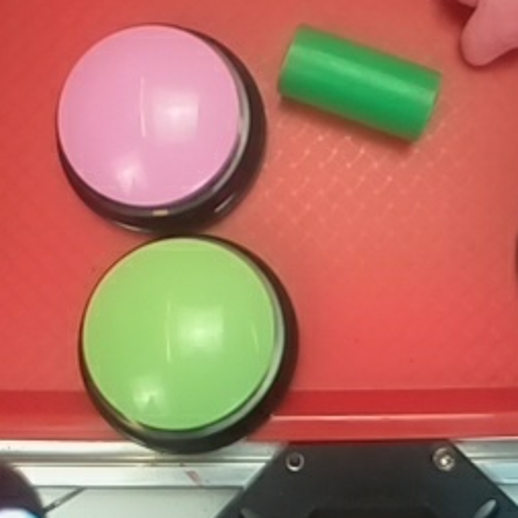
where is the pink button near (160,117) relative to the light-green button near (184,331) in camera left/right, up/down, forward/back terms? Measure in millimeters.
left: 11 mm, up: 79 mm, forward: 8 mm

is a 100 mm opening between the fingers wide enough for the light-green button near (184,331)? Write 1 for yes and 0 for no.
1

